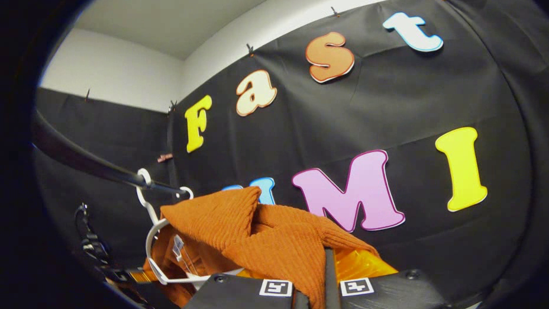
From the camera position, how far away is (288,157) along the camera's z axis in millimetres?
701

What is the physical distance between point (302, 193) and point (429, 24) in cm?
95.3

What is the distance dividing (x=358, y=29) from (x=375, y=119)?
0.47m

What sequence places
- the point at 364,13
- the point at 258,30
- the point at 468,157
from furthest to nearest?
1. the point at 258,30
2. the point at 364,13
3. the point at 468,157

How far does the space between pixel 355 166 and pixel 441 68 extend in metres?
0.51

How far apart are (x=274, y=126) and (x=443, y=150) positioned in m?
0.62

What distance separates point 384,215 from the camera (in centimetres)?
48.4

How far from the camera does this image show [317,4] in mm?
1026

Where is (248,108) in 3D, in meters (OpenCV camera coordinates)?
(-0.123, -0.232, 0.835)

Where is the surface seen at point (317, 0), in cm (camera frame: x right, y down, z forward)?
(26.0, -143.3, 103.2)

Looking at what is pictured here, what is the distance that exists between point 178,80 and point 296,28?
5.521 feet

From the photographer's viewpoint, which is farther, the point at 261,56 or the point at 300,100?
the point at 261,56

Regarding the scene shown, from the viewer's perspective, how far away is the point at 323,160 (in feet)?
2.03

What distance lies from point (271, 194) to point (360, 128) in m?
0.43

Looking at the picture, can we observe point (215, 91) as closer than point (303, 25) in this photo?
No

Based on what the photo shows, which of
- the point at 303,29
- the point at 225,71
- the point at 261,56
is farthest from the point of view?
the point at 225,71

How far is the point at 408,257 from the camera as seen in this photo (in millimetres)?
415

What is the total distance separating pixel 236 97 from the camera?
885 mm

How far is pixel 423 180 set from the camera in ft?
1.39

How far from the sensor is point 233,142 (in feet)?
2.83

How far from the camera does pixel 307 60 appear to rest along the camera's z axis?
689mm

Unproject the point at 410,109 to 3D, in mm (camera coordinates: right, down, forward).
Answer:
(419, -155, 460)

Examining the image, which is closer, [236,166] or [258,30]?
[236,166]
